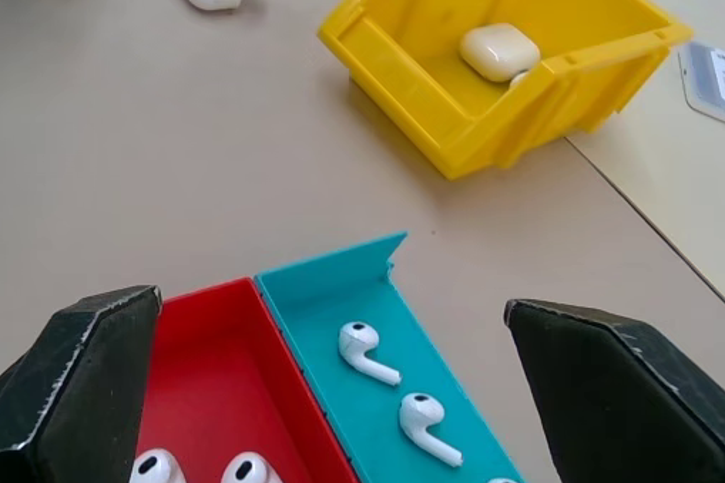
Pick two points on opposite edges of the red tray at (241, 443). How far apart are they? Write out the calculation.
Physical size ≈ 5.0 cm
Edge pixels: (186, 473), (317, 404)
Size in the image = √((317 - 186)² + (473 - 404)²) = 148 px
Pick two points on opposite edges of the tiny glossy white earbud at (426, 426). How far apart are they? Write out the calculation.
Physical size ≈ 2.4 cm
Edge pixels: (413, 394), (438, 457)
Size in the image = √((438 - 413)² + (457 - 394)²) = 68 px
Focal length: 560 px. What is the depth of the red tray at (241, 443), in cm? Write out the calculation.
Depth = focal length × physical size / size in the image = 560 × 5.0 / 148 = 18.9 cm
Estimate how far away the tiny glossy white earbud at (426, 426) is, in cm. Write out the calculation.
Depth = focal length × physical size / size in the image = 560 × 2.4 / 68 = 19.8 cm
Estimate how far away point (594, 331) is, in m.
0.074
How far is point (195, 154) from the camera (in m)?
0.269
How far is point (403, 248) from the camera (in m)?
0.267
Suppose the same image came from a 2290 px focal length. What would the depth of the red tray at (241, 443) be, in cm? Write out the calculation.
Depth = focal length × physical size / size in the image = 2290 × 5.0 / 148 = 77.4 cm
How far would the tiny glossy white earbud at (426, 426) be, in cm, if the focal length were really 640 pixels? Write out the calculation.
Depth = focal length × physical size / size in the image = 640 × 2.4 / 68 = 22.6 cm
